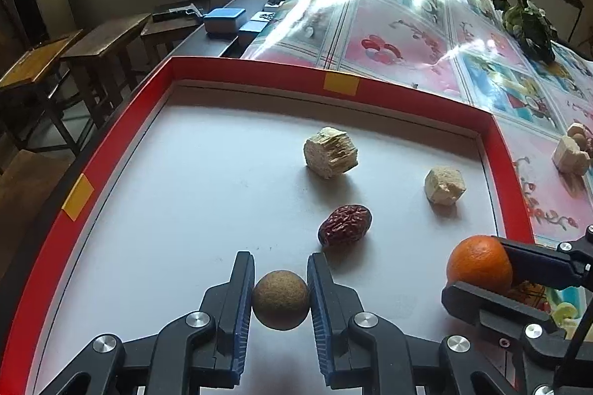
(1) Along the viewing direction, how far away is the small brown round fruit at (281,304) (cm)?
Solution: It's roughly 10.2 cm from the lens.
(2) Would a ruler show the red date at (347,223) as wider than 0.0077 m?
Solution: Yep
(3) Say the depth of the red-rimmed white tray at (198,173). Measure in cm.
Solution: That's 18.6 cm.
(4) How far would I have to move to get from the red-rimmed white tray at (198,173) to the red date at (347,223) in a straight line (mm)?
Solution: Straight line: 95 mm.
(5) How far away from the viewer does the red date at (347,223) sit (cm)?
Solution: Maybe 14.9 cm.
